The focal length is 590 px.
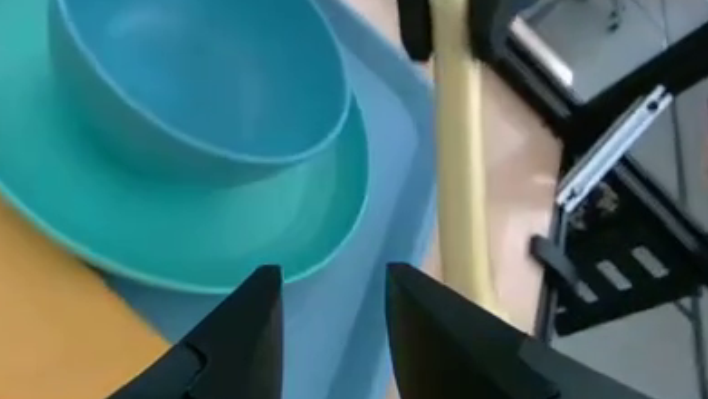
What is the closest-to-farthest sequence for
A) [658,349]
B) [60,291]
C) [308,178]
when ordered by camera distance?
1. [60,291]
2. [308,178]
3. [658,349]

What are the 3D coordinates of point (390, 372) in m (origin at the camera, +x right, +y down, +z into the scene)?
(0.018, 0.093, 0.323)

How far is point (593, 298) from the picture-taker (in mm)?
801

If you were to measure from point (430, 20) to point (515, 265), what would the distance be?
0.407 m

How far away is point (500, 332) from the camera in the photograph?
3.12 inches

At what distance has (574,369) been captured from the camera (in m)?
0.070

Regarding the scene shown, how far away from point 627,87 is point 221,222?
0.510 meters

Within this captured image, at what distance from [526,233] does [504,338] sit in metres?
0.488

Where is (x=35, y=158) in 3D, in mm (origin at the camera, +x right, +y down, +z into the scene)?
(-148, -19, 254)

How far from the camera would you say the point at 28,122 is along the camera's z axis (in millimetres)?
261

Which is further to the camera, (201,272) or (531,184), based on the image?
(531,184)

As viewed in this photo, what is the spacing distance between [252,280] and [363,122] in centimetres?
29.7

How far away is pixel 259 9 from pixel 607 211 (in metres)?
0.551

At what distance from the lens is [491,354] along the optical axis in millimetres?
73

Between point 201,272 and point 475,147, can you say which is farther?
point 201,272

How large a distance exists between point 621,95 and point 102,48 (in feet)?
1.808

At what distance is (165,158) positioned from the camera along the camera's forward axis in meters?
0.233

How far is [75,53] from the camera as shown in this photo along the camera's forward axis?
211 mm

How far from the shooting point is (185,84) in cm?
32.3

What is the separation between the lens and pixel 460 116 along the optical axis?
127mm

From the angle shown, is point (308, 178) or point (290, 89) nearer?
point (290, 89)

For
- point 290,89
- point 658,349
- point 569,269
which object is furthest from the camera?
point 658,349

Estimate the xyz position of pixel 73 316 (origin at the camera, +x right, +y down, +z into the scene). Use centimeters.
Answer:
(-11.7, 4.9, 23.2)
